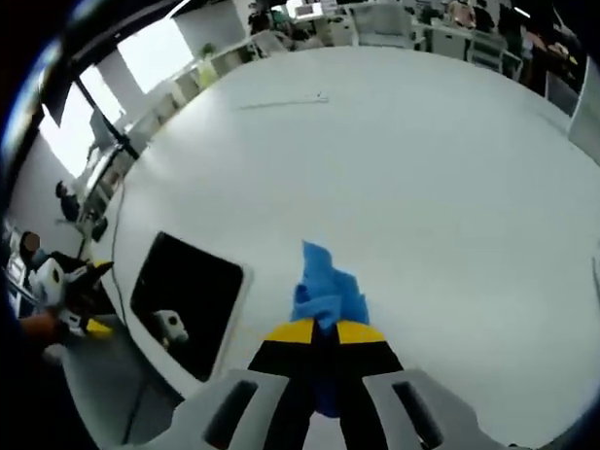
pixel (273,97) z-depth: 0.455 metres.
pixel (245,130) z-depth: 0.397 metres.
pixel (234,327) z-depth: 0.200 metres.
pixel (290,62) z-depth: 0.624 metres.
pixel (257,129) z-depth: 0.385 metres.
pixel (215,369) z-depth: 0.175 metres.
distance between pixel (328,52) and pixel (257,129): 0.586 metres.
